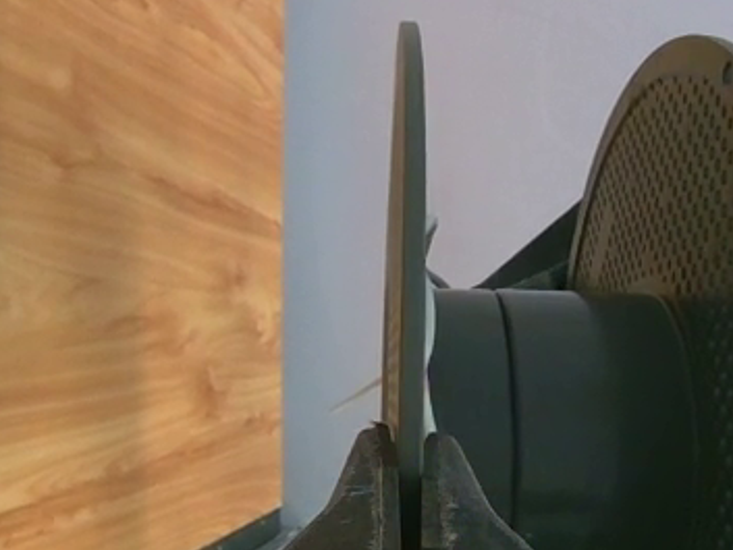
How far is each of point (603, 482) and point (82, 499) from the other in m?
0.401

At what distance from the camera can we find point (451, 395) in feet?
0.580

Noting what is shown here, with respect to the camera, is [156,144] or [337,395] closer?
[156,144]

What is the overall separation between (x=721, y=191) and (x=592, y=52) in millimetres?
736

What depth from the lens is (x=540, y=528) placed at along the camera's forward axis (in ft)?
0.561

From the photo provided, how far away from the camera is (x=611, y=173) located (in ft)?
0.748

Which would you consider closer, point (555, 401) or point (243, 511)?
point (555, 401)

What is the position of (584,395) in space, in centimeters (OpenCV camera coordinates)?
(4.4, 2.5, 17.9)

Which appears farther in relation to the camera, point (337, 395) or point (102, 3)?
point (337, 395)

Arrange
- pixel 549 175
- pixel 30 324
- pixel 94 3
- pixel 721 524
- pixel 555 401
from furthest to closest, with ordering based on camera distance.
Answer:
1. pixel 549 175
2. pixel 94 3
3. pixel 30 324
4. pixel 555 401
5. pixel 721 524

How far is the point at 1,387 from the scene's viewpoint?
0.442 meters

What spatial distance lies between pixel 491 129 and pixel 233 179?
0.281m

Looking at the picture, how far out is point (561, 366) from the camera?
0.183 metres

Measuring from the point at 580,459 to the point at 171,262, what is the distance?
481 mm

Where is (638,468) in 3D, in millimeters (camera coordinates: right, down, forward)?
(54, 38, 172)

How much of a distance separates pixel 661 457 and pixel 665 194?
0.190ft

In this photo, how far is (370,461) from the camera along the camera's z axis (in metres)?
0.124

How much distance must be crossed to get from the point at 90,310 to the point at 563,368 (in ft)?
1.286

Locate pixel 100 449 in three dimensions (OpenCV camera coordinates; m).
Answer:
(-0.154, 0.102, 0.526)

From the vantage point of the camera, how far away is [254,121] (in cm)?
77.7

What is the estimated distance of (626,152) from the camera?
21.7 centimetres

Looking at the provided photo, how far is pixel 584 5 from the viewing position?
2.850 ft

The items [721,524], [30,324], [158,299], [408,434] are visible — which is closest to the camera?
[408,434]
